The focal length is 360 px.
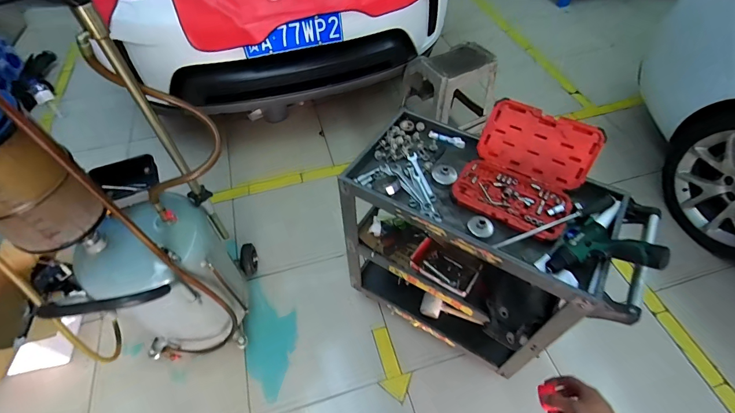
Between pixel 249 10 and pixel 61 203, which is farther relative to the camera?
pixel 249 10

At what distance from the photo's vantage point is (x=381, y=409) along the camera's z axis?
1378 millimetres

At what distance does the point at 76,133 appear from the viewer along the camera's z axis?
2.050 metres

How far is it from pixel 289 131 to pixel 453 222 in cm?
157.7

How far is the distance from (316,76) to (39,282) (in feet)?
4.859

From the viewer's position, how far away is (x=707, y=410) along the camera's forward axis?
4.485 feet

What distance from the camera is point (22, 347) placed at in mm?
1261

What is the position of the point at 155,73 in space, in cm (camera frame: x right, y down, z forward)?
(-91.8, -57.5, 157.6)

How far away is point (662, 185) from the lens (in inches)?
79.88

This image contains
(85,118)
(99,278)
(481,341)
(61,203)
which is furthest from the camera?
(85,118)

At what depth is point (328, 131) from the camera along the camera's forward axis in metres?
2.402

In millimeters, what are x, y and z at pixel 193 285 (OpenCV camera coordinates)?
(-511, 231, 1066)

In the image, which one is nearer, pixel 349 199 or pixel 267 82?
pixel 349 199

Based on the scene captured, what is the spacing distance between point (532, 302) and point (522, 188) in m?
0.381

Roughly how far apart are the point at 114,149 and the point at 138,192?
135.0 cm

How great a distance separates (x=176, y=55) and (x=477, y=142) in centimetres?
126.6

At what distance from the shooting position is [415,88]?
2.020 m

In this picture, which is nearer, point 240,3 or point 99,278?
point 99,278

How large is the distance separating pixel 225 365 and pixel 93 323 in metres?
0.683

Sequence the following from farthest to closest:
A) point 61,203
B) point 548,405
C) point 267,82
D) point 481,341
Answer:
point 267,82
point 481,341
point 61,203
point 548,405

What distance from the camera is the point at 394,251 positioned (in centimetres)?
124.1

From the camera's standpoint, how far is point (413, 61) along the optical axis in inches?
73.49

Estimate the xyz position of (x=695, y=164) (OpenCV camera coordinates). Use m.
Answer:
(1.587, -0.203, 1.763)
